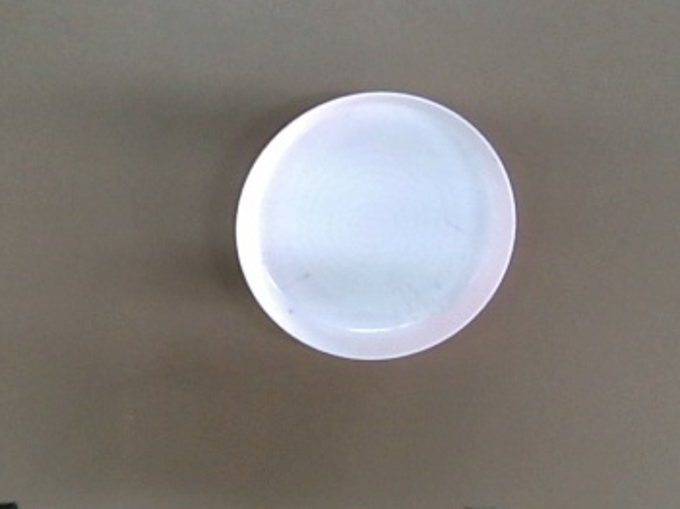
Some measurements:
[request] I want to know how far the spot at 179,74 is from the camera.
A: 749 mm B: 475 mm
[reply] B
[request] Roughly how far is the spot at 124,378 from the spot at 179,74 in the actual scene?
A: 410 mm B: 223 mm
[reply] B
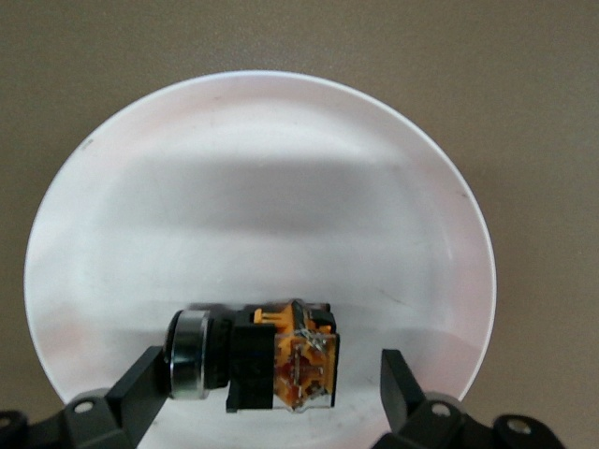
[request] I want to know how far the spot at 479,230 is from the camera.
A: 492 mm B: 139 mm C: 925 mm D: 261 mm
[reply] B
[request] Roughly how far is the spot at 118,279 from the spot at 112,106 in the actual scene?
A: 234 mm B: 130 mm C: 72 mm
[reply] C
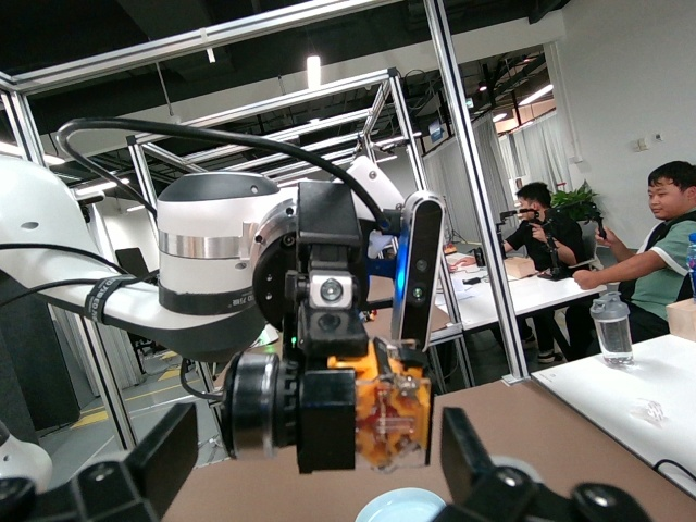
[request] I want to know how far the spot at 9,238 is from the camera.
A: 588 mm B: 1222 mm C: 408 mm D: 848 mm
[reply] C
[request] Roughly how far is the spot at 185,450 from the spot at 110,381 in the actual scene?
A: 694 mm B: 376 mm C: 1282 mm
[reply] C
